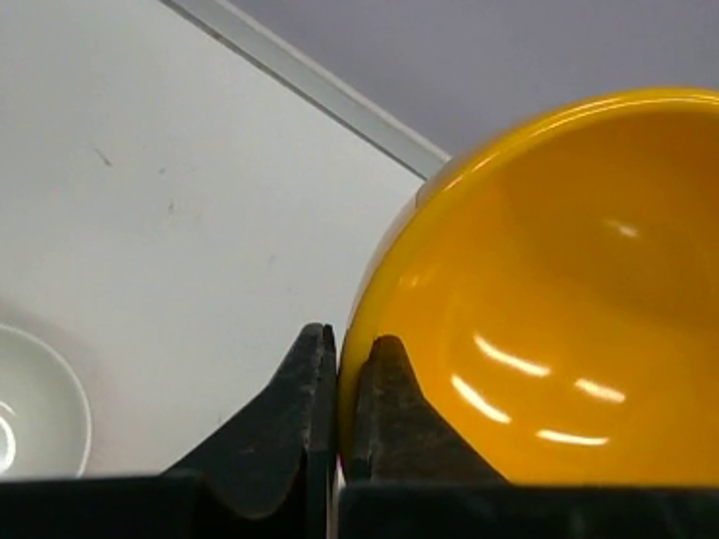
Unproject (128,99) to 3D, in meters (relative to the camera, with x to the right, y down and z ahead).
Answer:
(-0.156, -0.116, 0.517)

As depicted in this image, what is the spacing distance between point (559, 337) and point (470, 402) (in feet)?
0.09

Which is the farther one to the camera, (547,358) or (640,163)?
(547,358)

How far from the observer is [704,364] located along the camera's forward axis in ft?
0.56

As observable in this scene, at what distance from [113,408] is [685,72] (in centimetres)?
39.8

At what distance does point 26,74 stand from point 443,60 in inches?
10.95

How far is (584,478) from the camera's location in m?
0.17

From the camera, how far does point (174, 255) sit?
494 millimetres

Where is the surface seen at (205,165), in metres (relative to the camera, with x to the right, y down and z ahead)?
(-0.105, -0.072, 0.524)

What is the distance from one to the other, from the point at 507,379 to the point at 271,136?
411 mm

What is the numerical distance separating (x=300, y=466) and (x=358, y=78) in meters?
0.53

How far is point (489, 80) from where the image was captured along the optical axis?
1.720ft

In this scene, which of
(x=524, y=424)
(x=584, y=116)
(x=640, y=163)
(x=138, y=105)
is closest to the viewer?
(x=584, y=116)

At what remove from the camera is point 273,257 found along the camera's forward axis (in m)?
0.52

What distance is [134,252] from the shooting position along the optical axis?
19.09 inches

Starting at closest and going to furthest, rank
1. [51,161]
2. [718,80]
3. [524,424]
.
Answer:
[524,424]
[718,80]
[51,161]

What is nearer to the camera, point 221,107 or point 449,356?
point 449,356

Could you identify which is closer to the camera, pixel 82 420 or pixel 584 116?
pixel 584 116

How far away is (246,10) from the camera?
0.57 meters

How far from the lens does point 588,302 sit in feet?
0.56

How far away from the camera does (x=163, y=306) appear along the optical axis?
481 mm

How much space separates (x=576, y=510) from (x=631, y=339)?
149 millimetres

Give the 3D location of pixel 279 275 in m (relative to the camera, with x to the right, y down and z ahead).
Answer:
(-0.054, 0.004, 0.517)
